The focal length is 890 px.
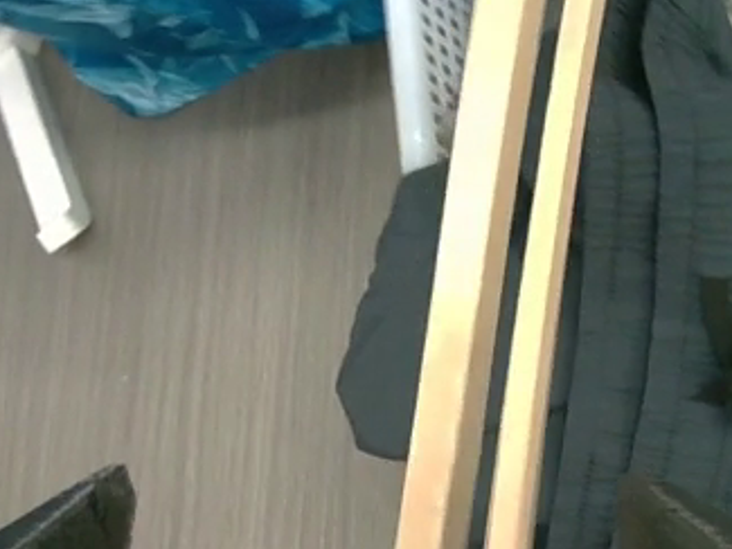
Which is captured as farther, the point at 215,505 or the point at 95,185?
the point at 95,185

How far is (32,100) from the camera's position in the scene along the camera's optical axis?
638 millimetres

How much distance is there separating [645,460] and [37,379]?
43.7cm

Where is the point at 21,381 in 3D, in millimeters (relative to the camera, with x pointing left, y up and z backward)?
(238, -75, -616)

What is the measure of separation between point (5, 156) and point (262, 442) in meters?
0.31

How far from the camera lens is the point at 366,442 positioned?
408 mm

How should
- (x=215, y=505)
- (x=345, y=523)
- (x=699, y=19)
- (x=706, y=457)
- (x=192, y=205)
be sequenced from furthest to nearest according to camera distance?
1. (x=192, y=205)
2. (x=215, y=505)
3. (x=345, y=523)
4. (x=699, y=19)
5. (x=706, y=457)

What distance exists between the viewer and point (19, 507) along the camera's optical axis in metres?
0.59

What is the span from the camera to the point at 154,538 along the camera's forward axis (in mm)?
546

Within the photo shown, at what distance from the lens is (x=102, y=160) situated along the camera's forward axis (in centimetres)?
62.9

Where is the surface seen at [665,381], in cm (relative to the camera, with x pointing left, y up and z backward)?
(-11.2, -4.0, -32.4)

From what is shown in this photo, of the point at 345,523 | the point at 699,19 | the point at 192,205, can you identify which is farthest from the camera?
the point at 192,205

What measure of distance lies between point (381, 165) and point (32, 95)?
268mm

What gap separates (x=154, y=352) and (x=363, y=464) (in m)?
0.17

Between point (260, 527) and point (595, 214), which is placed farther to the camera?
point (260, 527)

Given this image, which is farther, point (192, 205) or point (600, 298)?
point (192, 205)

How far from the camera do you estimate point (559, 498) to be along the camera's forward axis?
345mm

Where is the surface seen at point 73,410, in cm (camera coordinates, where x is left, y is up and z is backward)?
(19.6, -9.2, -59.3)

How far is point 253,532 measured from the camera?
0.52 meters

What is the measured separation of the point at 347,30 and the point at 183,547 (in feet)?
1.05

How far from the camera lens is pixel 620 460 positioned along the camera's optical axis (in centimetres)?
33.3

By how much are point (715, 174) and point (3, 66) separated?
0.52 meters

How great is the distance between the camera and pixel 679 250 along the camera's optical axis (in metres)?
0.32
